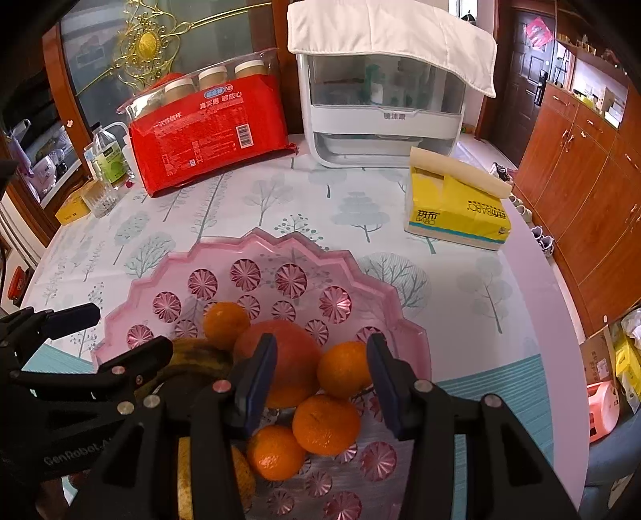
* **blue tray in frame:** Nope
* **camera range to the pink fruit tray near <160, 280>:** 7.6 inches
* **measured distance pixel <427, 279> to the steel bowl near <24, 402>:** No steel bowl in view
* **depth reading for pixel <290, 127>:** 17.7 inches
